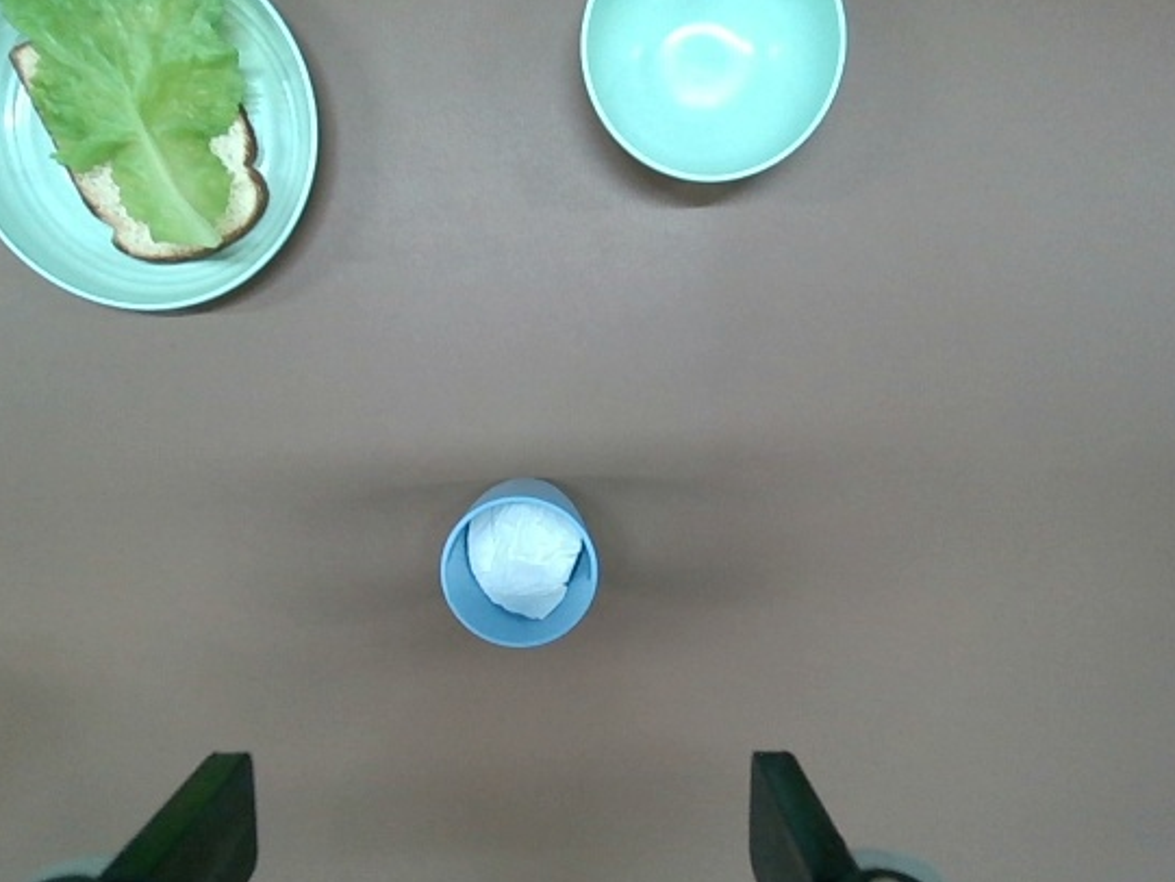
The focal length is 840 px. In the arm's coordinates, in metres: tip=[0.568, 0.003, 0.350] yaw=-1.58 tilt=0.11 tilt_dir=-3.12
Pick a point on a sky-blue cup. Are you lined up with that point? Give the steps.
Sky-blue cup: at (487, 618)
Spot straight below the gripper: (539, 436)
Offset right in the image ≈ -0.028 m
Offset up in the image ≈ -0.082 m
Image right, in the arm's axes = (cos(yaw), sin(yaw)) = (cos(-1.58), sin(-1.58)) = (-0.009, -1.000)
Image up, in the arm's axes = (-sin(yaw), cos(yaw)) = (1.000, -0.009)
Move = offset right * image right + offset up * image up = -0.028 * (-0.009, -1.000) + (-0.082) * (1.000, -0.009) = (-0.082, 0.029) m
Goal = tip + move = (0.568, 0.003) + (-0.082, 0.029) = (0.486, 0.032) m
Distance to move = sqrt((-0.082)^2 + 0.029^2) = 0.087 m
Lined up (within 0.02 m)? 0.087 >= 0.02, so no
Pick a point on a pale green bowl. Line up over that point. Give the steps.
Pale green bowl: at (713, 29)
Spot straight below the gripper: (539, 436)
Offset right in the image ≈ 0.101 m
Offset up in the image ≈ 0.229 m
Image right, in the arm's axes = (cos(yaw), sin(yaw)) = (cos(-1.58), sin(-1.58)) = (-0.009, -1.000)
Image up, in the arm's axes = (-sin(yaw), cos(yaw)) = (1.000, -0.009)
Move = offset right * image right + offset up * image up = 0.101 * (-0.009, -1.000) + 0.229 * (1.000, -0.009) = (0.228, -0.103) m
Goal = tip + move = (0.568, 0.003) + (0.228, -0.103) = (0.796, -0.100) m
Distance to move = sqrt(0.228^2 + (-0.103)^2) = 0.250 m
Lined up to begin with (within 0.02 m)? 0.250 >= 0.02, so no
